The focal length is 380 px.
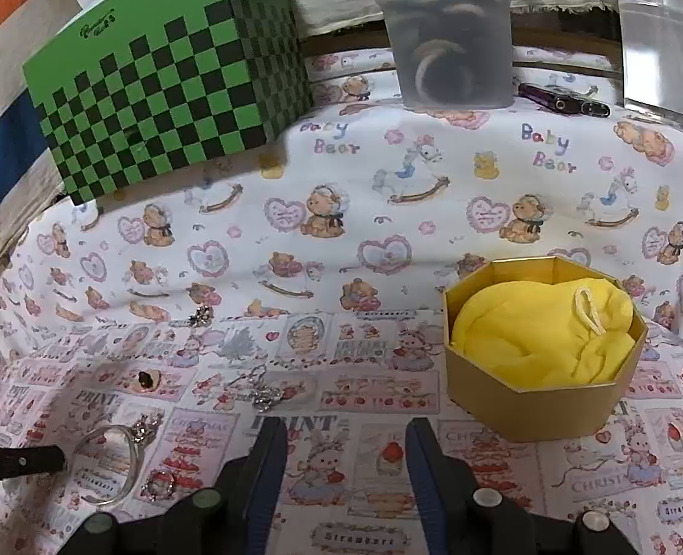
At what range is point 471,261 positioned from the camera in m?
0.241

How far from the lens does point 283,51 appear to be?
226mm

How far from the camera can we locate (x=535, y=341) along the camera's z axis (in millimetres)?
201

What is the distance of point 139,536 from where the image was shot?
2.27 inches

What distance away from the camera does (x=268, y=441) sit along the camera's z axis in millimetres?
94

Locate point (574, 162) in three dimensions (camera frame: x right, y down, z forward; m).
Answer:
(0.135, -0.073, 0.182)

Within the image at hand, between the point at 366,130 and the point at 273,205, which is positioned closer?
the point at 366,130

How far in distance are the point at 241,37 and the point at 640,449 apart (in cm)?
29.9

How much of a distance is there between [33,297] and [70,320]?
58mm

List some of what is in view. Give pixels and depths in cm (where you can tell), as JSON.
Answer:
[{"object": "small ring", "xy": [159, 485]}, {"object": "yellow pouch", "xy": [548, 335], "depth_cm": 20.3}, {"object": "clear tub", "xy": [447, 36]}, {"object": "dark-stone ring", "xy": [146, 379]}, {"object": "green checkered tissue box", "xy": [167, 97], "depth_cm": 18.3}, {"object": "pump bottle", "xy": [661, 36]}]

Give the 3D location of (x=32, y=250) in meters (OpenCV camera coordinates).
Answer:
(-0.320, -0.042, 0.291)

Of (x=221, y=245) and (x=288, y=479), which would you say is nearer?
(x=288, y=479)

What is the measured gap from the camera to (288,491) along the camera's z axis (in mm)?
164

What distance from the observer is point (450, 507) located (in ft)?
0.215

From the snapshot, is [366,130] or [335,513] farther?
[366,130]

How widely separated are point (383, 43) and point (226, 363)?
289 mm

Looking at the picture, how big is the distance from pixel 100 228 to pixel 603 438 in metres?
0.381

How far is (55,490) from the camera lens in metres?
0.168
